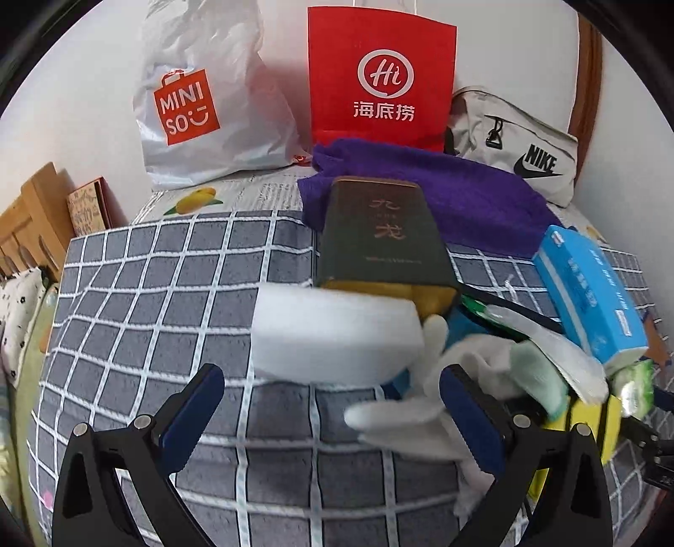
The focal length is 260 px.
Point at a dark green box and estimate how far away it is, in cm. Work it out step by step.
Pixel: (379, 232)
Endpoints: (321, 233), (450, 258)
Span in the image = sqrt((450 - 321)^2 + (258 - 233)^2) = 131 px
Real span: about 7.9 cm
Depth = focal length * real span / span in the image = 260 * 7.9 / 131 = 15.7 cm
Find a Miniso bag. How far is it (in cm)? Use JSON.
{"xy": [197, 97], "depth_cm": 21.6}
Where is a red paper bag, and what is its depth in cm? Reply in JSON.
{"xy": [379, 75], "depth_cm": 27.9}
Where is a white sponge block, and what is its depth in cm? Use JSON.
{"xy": [332, 332], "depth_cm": 11.2}
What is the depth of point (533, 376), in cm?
10.9
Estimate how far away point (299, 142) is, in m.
0.377
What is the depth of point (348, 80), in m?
0.288
